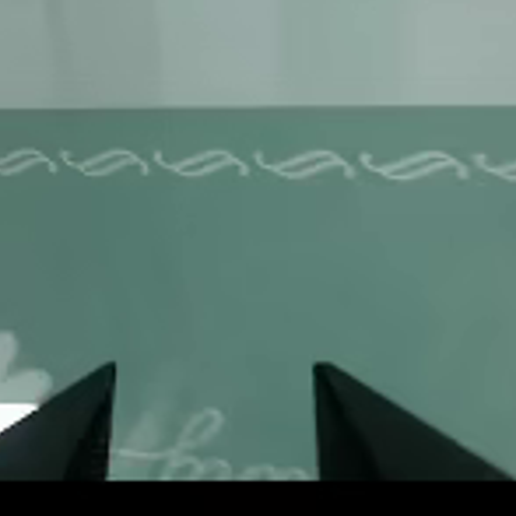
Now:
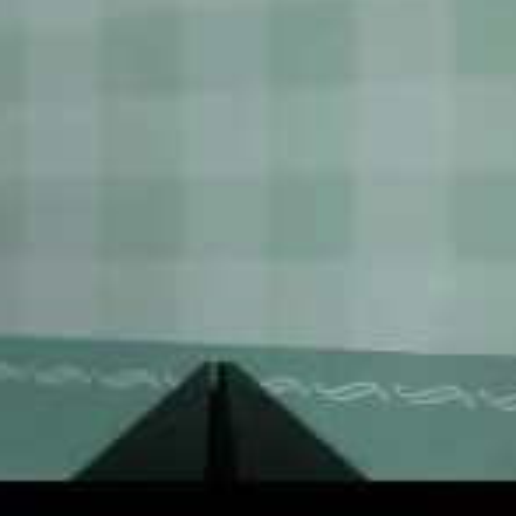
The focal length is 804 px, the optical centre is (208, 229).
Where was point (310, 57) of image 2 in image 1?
out of view
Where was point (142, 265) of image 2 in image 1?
[131, 9]
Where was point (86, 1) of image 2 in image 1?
out of view
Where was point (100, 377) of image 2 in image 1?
[78, 164]
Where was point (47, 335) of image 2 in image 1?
[5, 108]
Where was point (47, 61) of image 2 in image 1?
out of view
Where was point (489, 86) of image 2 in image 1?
out of view
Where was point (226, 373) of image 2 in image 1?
on the gripper
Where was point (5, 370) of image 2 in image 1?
out of view
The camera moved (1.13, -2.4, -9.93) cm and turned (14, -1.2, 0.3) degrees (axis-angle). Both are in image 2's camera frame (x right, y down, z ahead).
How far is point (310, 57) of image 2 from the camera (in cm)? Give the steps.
Same point in image 1: out of view, so can't triangulate
Estimated depth ≈ 36.8 cm
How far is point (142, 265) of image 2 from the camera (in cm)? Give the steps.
Same point in image 1: (131, 9)
Lens distortion: small
Corrected for the turn = (131, 9) rotated by (-14, 1.2, -0.3) degrees = (150, 211)
Shift in y = 211 - 265 = -54 px
Pixels from centre = 211 - 229 = -18 px
Depth = (focal length × move down - pixels from centre × move ahead) / shift = (804 × (-2.4) - (-18) × (-9.93)) / (-54) = (-1929.6 - 178.74) / (-54) = -2108.34 / (-54) = 39.0 cm
